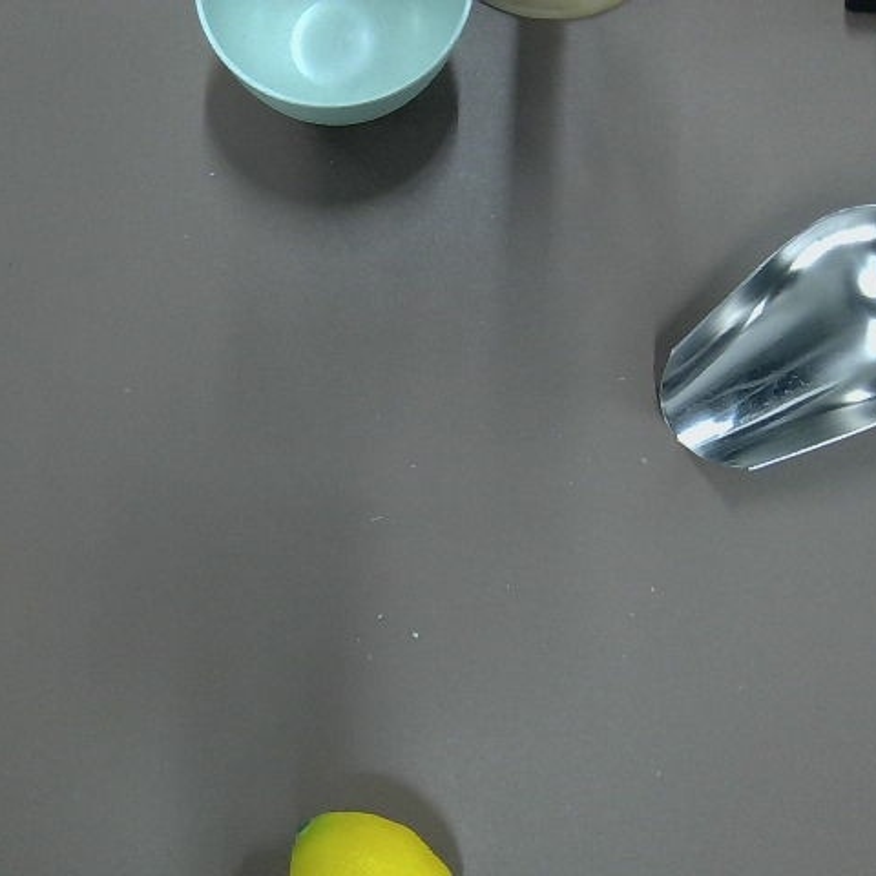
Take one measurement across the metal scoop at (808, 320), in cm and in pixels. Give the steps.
Actual size ≈ 9.3 cm
Edge pixels: (781, 249), (851, 433)
Size in the image = √((851 - 781)² + (433 - 249)²) = 197 px
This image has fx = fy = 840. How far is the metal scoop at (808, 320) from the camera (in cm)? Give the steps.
Distance = focal length × actual size / size in the image = 840 × 9.3 / 197 = 39.7 cm
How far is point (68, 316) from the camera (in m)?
0.441
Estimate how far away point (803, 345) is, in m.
0.402
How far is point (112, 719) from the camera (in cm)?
41.4
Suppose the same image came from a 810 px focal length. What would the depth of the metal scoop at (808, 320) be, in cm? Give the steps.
Distance = focal length × actual size / size in the image = 810 × 9.3 / 197 = 38.2 cm
